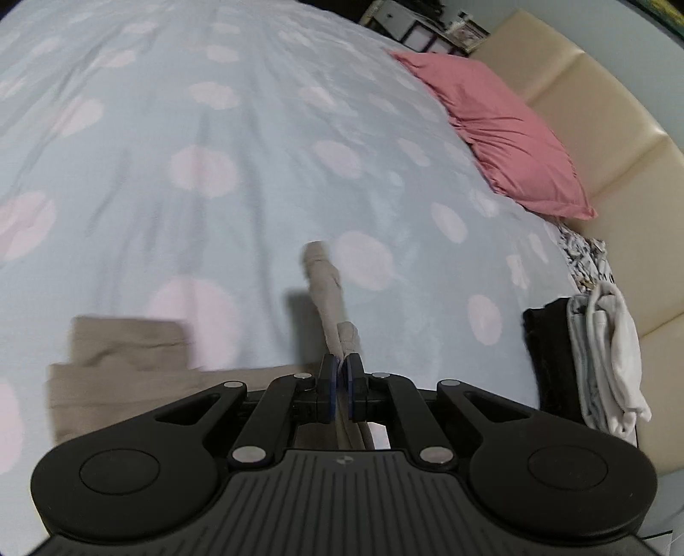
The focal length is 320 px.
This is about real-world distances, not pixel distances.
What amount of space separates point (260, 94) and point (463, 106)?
0.600 m

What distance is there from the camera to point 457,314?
341mm

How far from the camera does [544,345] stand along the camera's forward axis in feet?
1.187

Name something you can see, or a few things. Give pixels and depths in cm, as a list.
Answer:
- pale blue bedspread (257,107): 34.2 cm
- pink pillow (505,133): 63.1 cm

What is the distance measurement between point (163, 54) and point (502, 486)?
53.1 cm

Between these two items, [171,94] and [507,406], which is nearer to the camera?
[507,406]

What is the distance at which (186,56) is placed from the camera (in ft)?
1.075

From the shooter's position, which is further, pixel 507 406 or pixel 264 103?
pixel 264 103

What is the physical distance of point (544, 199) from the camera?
649 mm

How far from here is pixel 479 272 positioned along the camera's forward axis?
407mm

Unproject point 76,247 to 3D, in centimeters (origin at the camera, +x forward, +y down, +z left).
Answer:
(16.8, -2.8, 19.2)

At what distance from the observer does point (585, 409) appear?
282 millimetres

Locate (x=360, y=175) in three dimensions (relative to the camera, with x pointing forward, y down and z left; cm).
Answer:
(37.3, -13.5, -2.0)

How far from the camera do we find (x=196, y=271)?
0.214 metres

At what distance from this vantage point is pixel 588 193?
0.762 meters

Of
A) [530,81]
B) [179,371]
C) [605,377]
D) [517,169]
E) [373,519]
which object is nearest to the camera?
[373,519]

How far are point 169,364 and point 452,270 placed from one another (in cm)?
32.2

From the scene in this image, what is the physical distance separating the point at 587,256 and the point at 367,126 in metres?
0.689
